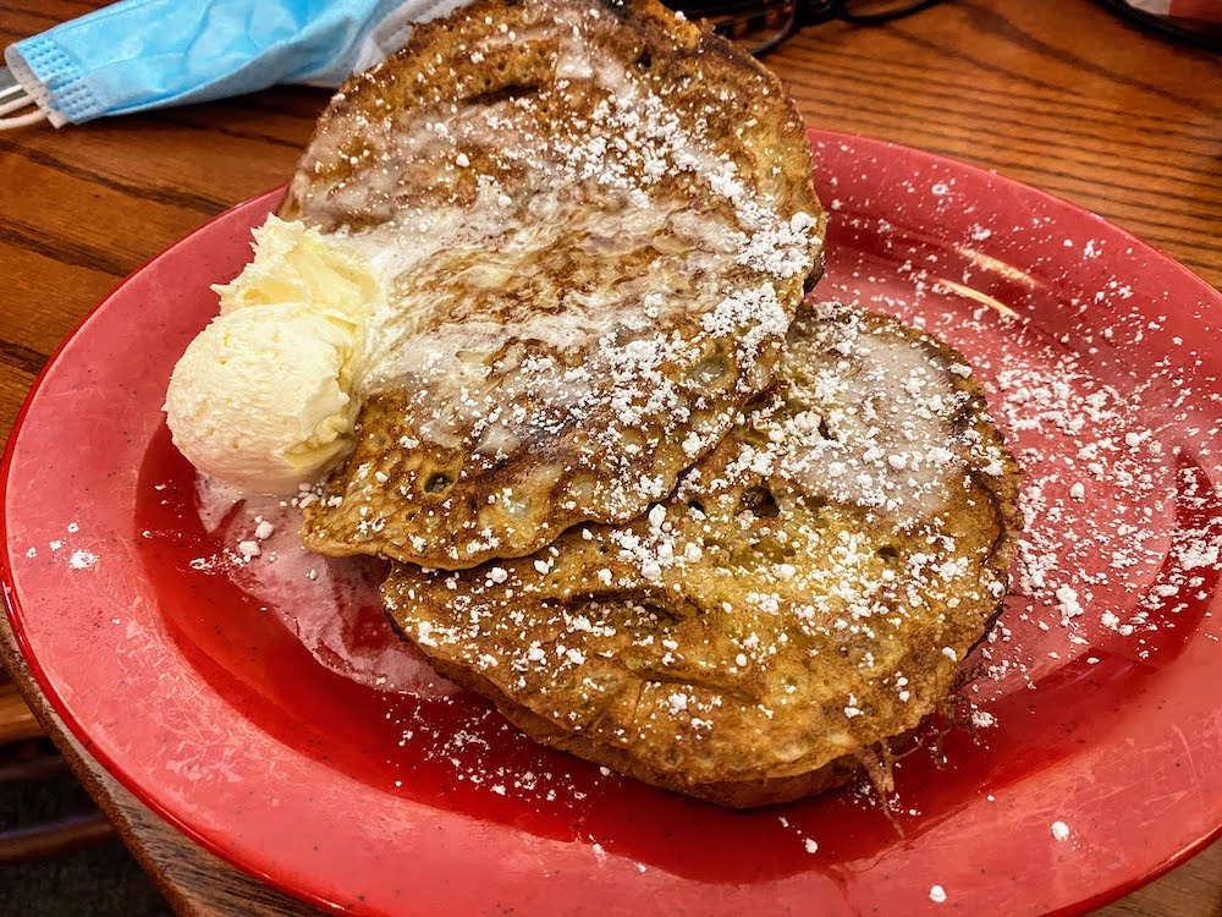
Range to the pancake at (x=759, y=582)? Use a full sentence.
The pancake at (x=759, y=582) is at a depth of 0.260 meters.
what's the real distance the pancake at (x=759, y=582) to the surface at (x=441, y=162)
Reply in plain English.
Straight-line distance, the pancake at (x=759, y=582) to the surface at (x=441, y=162): 0.141 meters.
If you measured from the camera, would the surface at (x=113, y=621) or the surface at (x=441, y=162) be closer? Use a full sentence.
Looking at the surface at (x=113, y=621) and the surface at (x=441, y=162), what sits nearer the lens is the surface at (x=113, y=621).
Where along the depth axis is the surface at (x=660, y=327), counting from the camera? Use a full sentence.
The surface at (x=660, y=327) sits 0.284 meters from the camera.
